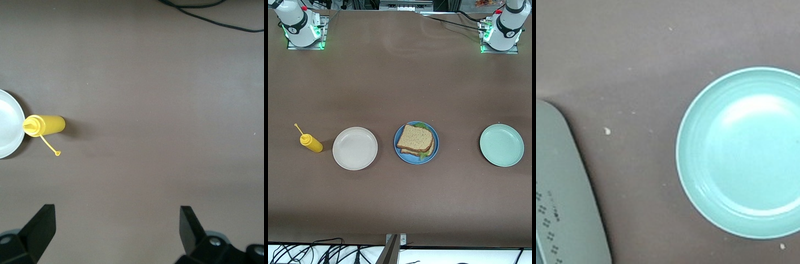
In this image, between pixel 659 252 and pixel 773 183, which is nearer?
pixel 773 183

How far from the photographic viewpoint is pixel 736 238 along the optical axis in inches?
24.03

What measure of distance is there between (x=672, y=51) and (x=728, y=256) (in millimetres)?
258

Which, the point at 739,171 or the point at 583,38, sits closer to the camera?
the point at 739,171

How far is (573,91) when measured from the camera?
64.5 cm

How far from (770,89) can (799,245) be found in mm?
191

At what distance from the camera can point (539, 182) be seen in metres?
0.510

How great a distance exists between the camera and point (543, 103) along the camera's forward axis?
607mm

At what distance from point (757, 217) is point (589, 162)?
0.216 metres

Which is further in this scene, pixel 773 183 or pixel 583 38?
pixel 583 38

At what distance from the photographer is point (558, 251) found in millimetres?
503

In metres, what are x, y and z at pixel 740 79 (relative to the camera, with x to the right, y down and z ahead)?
(0.084, -0.061, 0.583)

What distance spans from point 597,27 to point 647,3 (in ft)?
0.221

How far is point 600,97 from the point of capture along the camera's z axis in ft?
2.094

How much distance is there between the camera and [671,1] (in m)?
0.615

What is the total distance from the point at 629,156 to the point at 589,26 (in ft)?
0.535

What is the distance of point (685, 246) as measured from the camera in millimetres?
624

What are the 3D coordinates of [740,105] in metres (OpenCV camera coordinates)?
(0.086, -0.032, 0.595)

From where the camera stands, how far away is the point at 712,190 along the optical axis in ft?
1.981

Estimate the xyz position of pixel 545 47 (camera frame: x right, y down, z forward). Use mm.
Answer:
(-145, -102, 650)

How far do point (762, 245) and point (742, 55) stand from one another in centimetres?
23.0
